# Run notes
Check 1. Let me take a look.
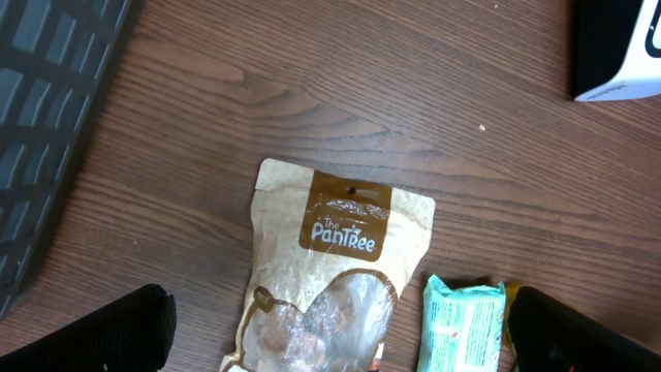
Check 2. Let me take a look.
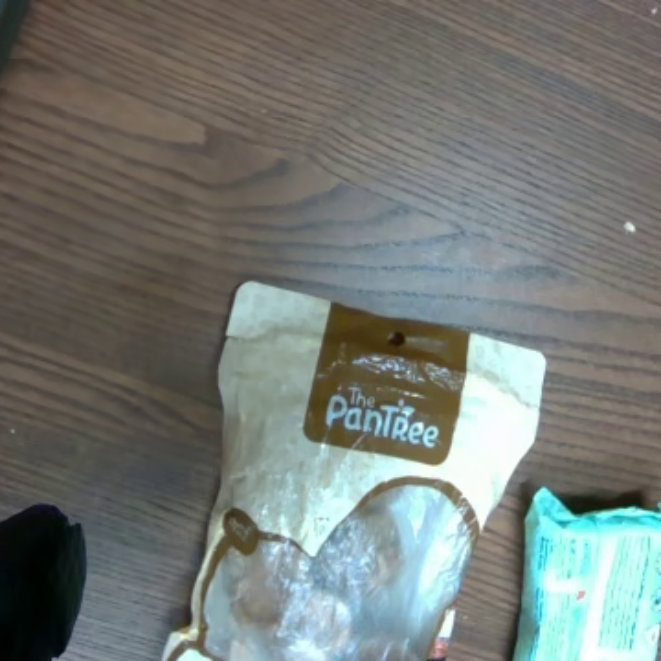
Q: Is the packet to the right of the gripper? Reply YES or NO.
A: YES
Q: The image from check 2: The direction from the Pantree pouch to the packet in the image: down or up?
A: down
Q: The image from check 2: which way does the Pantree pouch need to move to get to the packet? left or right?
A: right
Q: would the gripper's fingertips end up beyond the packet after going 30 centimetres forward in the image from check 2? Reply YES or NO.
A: YES
